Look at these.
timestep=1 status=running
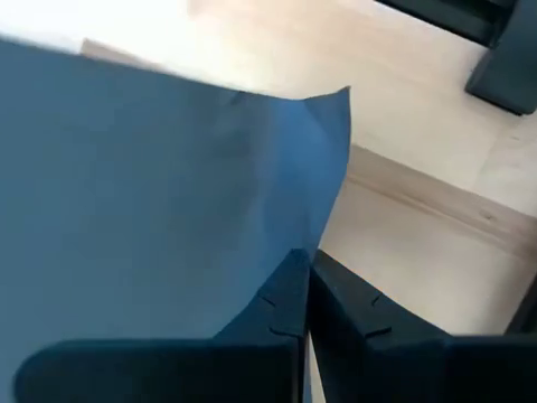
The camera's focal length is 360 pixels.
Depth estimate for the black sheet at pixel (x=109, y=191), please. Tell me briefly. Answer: That's 6.8 in.
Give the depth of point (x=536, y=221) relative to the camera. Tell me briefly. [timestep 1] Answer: 6.1 in, roughly.
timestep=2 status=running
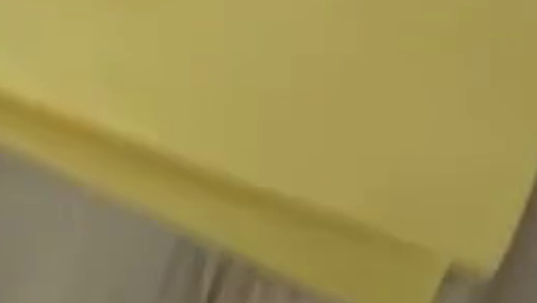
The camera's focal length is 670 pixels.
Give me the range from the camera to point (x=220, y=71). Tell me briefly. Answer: Roughly 6.0 in from the viewpoint.
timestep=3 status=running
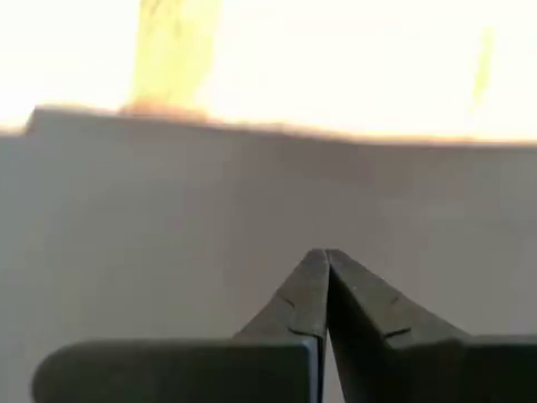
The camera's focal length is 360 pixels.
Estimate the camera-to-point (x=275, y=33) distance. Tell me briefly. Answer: Looks like 5.5 in.
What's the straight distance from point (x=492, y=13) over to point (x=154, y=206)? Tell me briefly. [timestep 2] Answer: roughly 3.4 in
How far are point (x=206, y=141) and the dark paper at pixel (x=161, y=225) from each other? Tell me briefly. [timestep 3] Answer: Around 1.4 in.
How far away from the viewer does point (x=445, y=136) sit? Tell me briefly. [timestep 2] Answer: Roughly 5.9 in from the viewpoint.
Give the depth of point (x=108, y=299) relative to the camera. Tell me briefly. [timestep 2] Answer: I'd say 5.7 in.
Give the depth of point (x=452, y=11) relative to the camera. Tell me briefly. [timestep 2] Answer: About 6.1 in from the camera.
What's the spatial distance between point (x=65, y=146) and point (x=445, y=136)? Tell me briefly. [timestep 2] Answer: 3.3 in
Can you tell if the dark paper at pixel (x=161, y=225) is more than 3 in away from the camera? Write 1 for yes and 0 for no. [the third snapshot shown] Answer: 1
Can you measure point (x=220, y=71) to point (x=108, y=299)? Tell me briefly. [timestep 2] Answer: roughly 2.2 in
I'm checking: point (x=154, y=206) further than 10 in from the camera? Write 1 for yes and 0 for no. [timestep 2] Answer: 0
